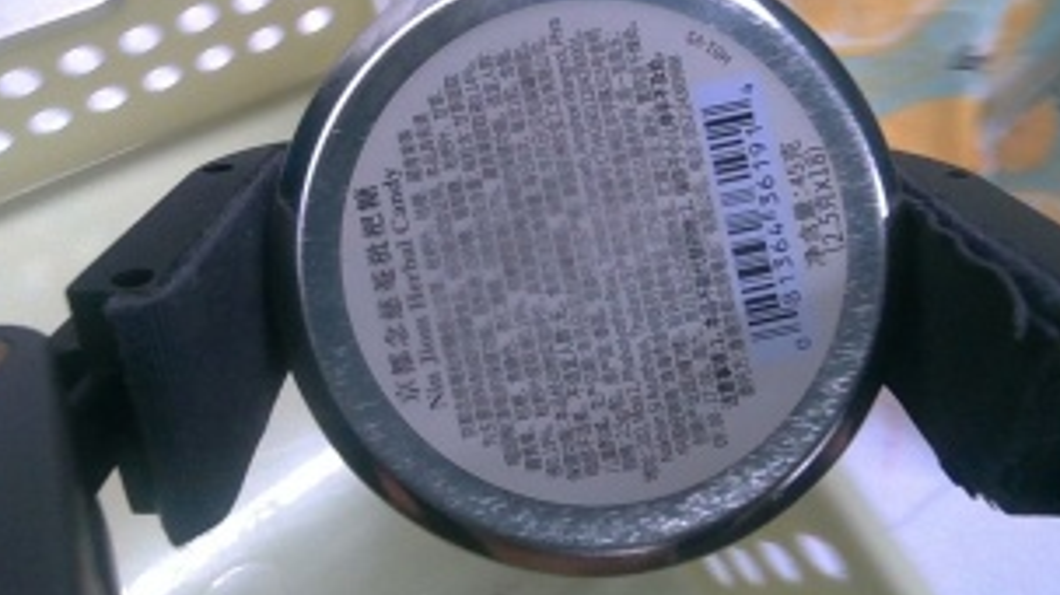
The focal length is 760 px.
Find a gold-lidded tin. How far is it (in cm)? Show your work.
Position in the image: (582, 211)
Edges: (280, 244), (888, 269)
Apparent size = sqrt((888 - 280)^2 + (269 - 244)^2) = 609 px
Physical size: about 7.1 cm
Distance from the camera = focal length * physical size / apparent size = 760 * 7.1 / 609 = 8.9 cm
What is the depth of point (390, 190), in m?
0.09
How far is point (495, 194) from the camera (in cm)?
8.8
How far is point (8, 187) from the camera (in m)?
0.20
